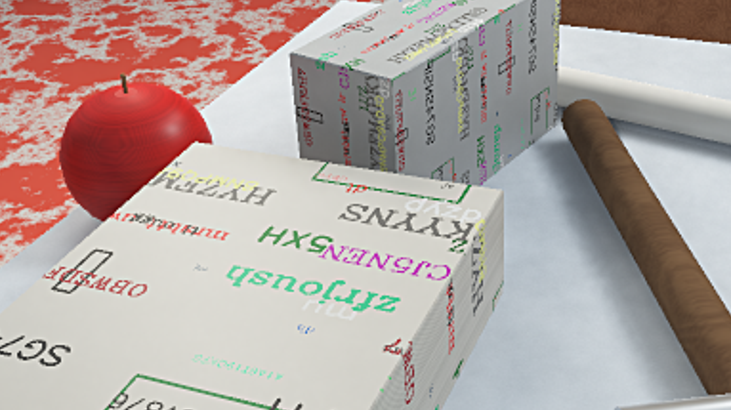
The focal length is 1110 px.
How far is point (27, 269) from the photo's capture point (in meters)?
0.572

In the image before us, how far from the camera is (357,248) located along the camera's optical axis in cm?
46.6

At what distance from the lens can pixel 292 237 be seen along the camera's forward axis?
1.563 ft

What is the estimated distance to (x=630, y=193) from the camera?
1.817 feet

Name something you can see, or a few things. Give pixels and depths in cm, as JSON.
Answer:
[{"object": "hammer", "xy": [720, 351], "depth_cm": 44.6}, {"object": "box", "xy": [436, 77], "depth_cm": 54.8}]

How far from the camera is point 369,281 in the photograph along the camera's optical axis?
1.460 ft

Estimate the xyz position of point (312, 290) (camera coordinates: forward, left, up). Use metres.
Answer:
(0.442, 0.021, -0.034)

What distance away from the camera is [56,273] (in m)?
0.463

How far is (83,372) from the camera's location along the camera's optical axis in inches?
16.00

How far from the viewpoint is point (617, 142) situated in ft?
1.975
